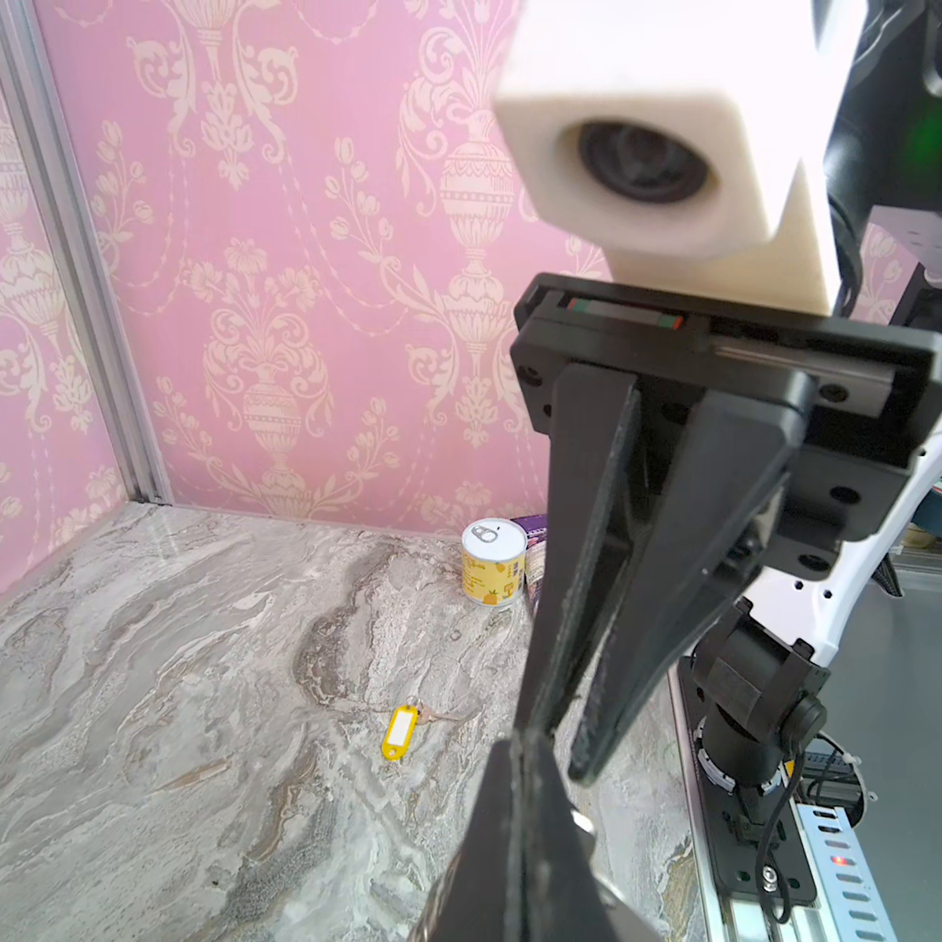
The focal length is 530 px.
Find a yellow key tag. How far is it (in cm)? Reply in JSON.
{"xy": [401, 728], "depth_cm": 46.8}
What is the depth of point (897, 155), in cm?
17.7
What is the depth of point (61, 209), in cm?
59.8
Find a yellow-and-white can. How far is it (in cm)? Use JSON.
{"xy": [495, 541], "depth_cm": 60.6}
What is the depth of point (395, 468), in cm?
74.5
